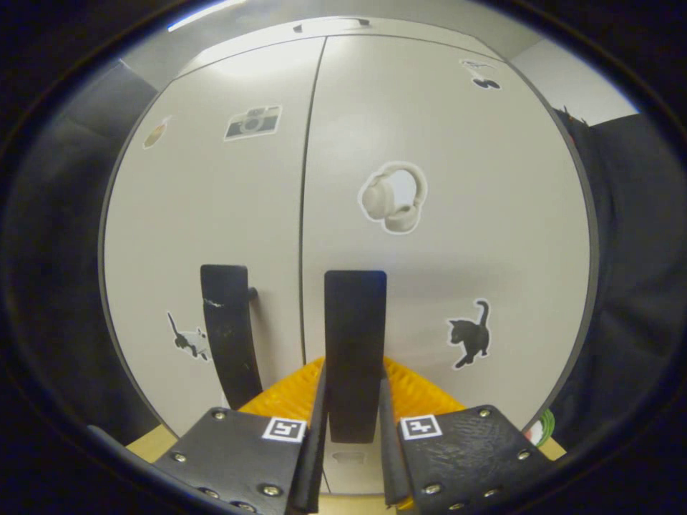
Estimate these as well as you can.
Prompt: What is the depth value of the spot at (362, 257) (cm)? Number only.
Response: 14.4

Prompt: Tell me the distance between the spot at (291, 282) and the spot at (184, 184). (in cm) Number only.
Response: 13.9

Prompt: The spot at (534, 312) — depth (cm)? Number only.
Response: 13.2

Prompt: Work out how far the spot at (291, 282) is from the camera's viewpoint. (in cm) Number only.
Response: 14.8

